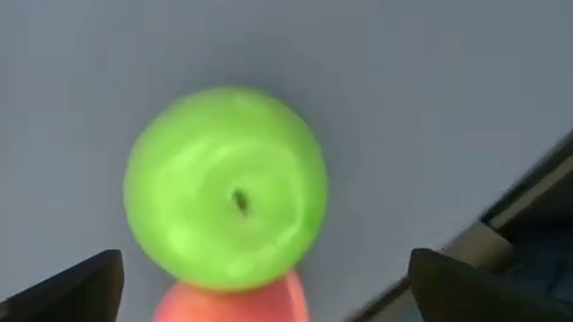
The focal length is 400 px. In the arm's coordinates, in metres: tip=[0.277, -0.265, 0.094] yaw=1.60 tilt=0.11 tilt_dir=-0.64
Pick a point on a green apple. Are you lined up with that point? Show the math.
Green apple: pixel (225, 186)
Spot straight below the gripper: (263, 217)
Offset right in the picture ~ -0.014 m
Offset up in the picture ~ 0.010 m
Picture right, in the arm's axes = (cos(yaw), sin(yaw)) = (cos(1.60), sin(1.60)) = (-0.029, 1.000)
Picture up, in the arm's axes = (-sin(yaw), cos(yaw)) = (-1.000, -0.029)
Move = offset right * picture right + offset up * picture up = -0.014 * (-0.029, 1.000) + 0.010 * (-1.000, -0.029) = (-0.010, -0.014) m
Goal = tip + move = (0.277, -0.265) + (-0.010, -0.014) = (0.267, -0.279) m
Distance to move = sqrt((-0.010)**2 + (-0.014)**2) = 0.017 m
Lined up (within 0.02 m)? 0.017 < 0.02, so yes
